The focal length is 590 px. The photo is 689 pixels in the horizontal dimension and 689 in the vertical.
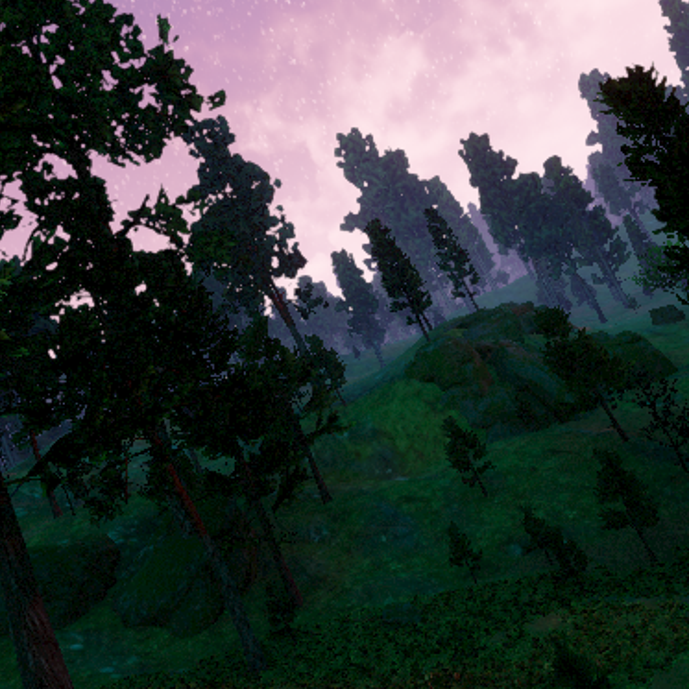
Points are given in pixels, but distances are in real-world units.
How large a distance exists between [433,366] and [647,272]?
35368 mm

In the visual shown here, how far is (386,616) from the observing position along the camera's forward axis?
3399cm

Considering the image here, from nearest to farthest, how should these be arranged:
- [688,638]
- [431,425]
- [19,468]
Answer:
[688,638] < [431,425] < [19,468]

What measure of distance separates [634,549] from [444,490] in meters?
15.1

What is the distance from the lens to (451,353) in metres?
60.4

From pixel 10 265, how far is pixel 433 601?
113ft

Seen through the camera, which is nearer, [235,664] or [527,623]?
[527,623]

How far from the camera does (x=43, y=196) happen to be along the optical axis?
111ft

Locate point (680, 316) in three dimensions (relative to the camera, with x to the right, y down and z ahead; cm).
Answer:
(4311, -400, 7758)

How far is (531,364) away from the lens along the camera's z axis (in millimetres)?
60156

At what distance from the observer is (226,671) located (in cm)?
3363

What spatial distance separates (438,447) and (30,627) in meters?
37.1

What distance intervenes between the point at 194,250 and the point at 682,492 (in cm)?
3831

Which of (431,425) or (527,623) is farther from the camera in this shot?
(431,425)

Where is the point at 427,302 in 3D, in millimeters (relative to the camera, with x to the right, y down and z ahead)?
(9529, -5237, 68599)

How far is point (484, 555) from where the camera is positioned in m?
40.6

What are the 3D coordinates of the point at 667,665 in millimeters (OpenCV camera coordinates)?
(12481, 12246, 24997)

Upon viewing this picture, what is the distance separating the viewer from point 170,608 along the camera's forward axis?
1554 inches

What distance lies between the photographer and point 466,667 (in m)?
28.5

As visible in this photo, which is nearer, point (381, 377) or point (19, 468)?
point (381, 377)

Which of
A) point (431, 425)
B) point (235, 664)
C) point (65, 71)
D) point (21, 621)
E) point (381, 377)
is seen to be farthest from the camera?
point (381, 377)

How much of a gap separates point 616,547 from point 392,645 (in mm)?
14657

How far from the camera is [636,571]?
3333 centimetres
